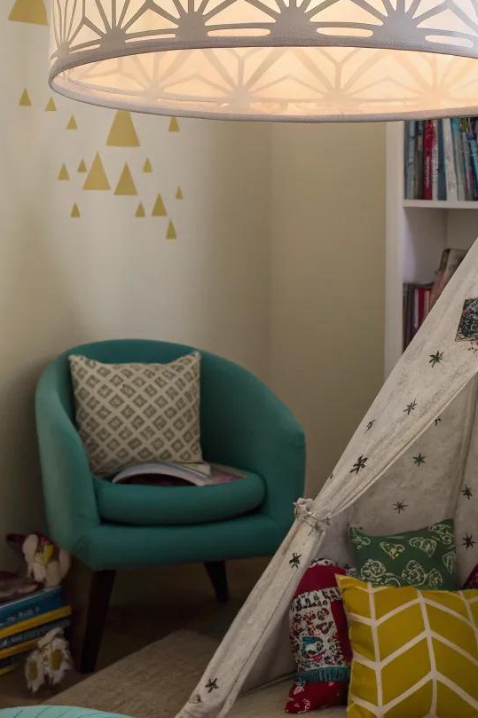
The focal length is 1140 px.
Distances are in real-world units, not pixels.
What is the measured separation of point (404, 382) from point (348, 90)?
136 centimetres

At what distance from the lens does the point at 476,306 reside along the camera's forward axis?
2.68 m

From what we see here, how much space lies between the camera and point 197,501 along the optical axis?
312cm

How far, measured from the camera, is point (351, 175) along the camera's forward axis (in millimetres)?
4170

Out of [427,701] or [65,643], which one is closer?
[427,701]

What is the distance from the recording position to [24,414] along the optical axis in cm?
346

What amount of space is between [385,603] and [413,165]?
1.44 metres

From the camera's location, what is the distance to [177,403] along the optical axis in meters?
3.47

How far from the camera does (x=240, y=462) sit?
3.52 meters

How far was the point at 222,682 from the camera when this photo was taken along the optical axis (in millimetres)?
2713

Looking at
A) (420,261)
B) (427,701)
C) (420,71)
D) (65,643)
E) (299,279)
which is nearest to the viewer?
(420,71)

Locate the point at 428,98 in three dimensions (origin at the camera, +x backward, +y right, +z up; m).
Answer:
(-1.44, 0.24, 0.33)

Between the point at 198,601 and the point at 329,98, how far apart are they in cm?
248

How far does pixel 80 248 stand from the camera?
358cm

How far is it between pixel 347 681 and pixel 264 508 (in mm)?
663

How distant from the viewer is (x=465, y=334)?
106 inches

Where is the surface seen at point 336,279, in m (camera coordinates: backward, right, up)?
(-4.25, 0.36, 0.30)

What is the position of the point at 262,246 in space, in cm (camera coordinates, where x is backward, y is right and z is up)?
(-439, 9, 43)

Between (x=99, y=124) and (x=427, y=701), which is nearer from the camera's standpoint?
(x=427, y=701)

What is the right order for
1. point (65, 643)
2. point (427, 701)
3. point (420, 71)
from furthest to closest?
point (65, 643), point (427, 701), point (420, 71)

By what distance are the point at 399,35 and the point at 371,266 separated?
3.12 m

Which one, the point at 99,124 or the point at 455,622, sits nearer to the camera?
the point at 455,622

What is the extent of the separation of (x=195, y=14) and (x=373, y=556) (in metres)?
2.05
